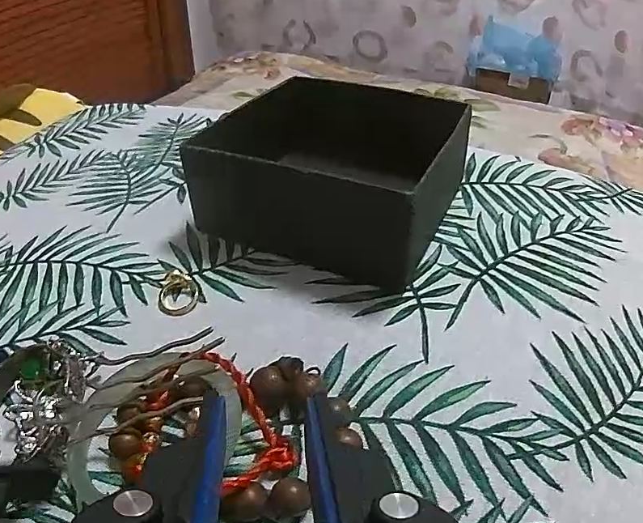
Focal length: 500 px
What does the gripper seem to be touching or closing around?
Beaded jewellery with red cord
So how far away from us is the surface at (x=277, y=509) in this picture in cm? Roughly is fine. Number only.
15
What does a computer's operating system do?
It manages the computer's hardware and lets other programs run on it.
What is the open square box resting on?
It is resting on a white cloth with a leaf pattern.
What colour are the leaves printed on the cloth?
The printed leaves are green.
